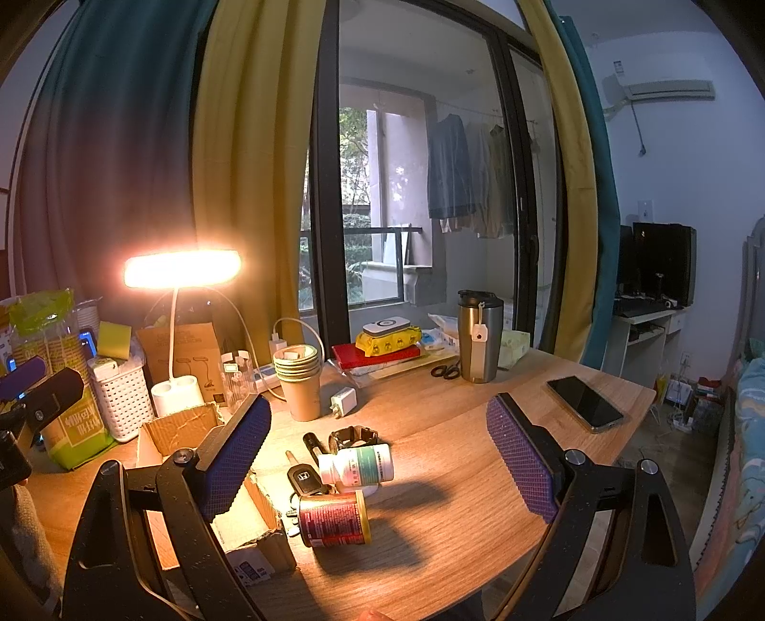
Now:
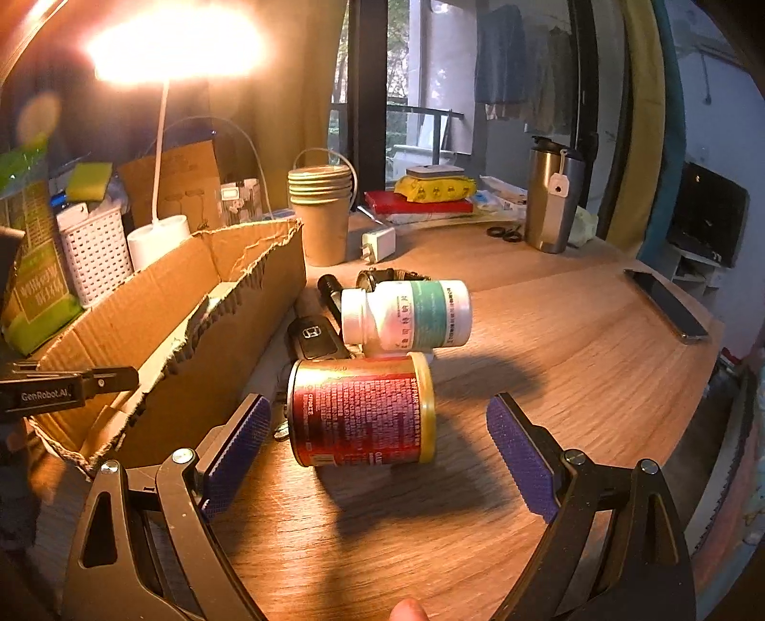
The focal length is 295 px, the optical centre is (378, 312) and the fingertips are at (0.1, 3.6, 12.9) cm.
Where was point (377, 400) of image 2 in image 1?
[339, 514]
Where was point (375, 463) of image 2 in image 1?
[342, 543]
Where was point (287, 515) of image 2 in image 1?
[300, 572]
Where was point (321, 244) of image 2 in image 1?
[302, 406]
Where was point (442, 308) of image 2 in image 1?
[374, 464]
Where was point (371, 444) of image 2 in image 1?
[338, 534]
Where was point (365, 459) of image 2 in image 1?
[337, 541]
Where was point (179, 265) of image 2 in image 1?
[193, 420]
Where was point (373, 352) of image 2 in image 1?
[339, 487]
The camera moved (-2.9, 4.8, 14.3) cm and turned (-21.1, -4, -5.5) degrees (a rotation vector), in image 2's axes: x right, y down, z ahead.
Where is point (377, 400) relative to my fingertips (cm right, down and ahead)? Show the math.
Same point in image 1: (339, 514)
Lens distortion: too large to triangulate
Depth ≈ 11.5 cm
Right of the camera = (x - centre x) × depth / focal length = (377 - 378) × 11.5 / 295 = 0.0 cm
Down from the camera = (y - centre y) × depth / focal length = (400 - 312) × 11.5 / 295 = 3.4 cm
From the fingertips = (right, down, depth) - fingertips = (0.0, 3.4, 11.5) - (0.1, 3.6, 12.9) = (-0.1, -0.2, -1.4) cm
Between the fingers? yes
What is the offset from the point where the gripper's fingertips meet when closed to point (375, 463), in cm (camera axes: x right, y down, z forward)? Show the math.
Same point in image 1: (342, 543)
Lens distortion: too large to triangulate
Depth ≈ 11.9 cm
Right of the camera ≈ -0.2 cm
Down from the camera ≈ 6.7 cm
From the fingertips = (right, down, depth) - fingertips = (-0.2, 6.7, 11.9) - (0.1, 3.6, 12.9) = (-0.3, 3.1, -1.0) cm
Between the fingers? no
